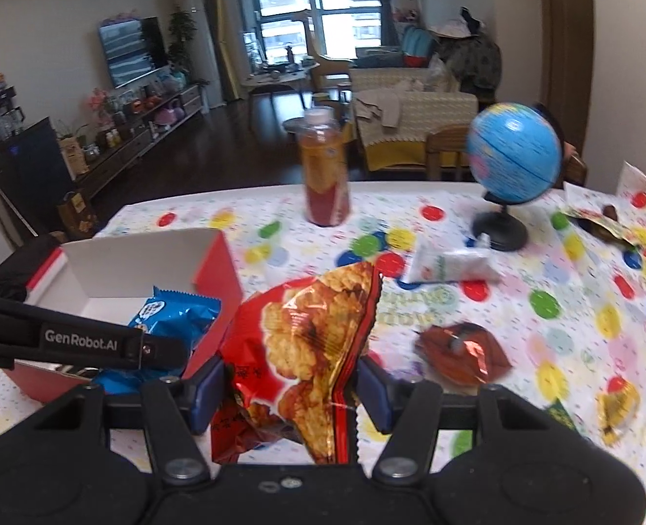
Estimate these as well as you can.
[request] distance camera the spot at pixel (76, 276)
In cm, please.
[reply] 48 cm
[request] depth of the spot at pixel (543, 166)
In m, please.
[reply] 0.40 m
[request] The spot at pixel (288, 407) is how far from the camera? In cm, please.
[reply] 11 cm
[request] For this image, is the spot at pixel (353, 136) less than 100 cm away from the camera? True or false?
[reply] false
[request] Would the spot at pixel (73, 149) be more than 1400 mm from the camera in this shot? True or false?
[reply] true
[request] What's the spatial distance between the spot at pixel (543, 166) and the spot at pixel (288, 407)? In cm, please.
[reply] 45 cm
